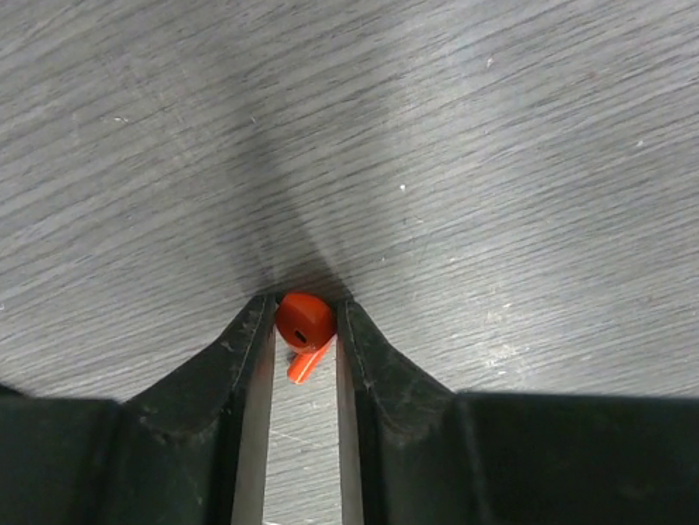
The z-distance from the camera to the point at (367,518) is 2.6 inches.
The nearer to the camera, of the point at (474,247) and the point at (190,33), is the point at (190,33).
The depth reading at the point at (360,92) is 4.5 inches.
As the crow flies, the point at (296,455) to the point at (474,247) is 3.9 inches.
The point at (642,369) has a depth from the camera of 6.8 inches.
